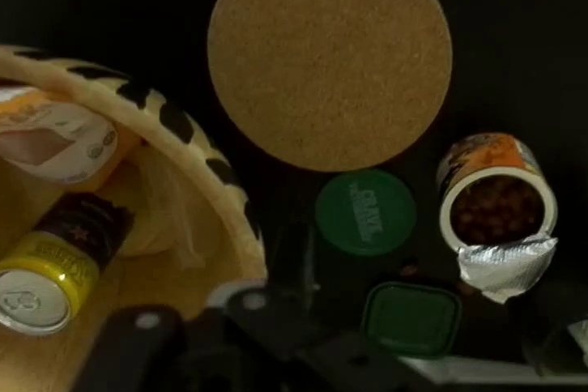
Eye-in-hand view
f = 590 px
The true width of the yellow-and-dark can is 0.055 m.
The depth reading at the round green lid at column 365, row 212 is 0.512 m.
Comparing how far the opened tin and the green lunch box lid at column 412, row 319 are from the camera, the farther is the green lunch box lid.
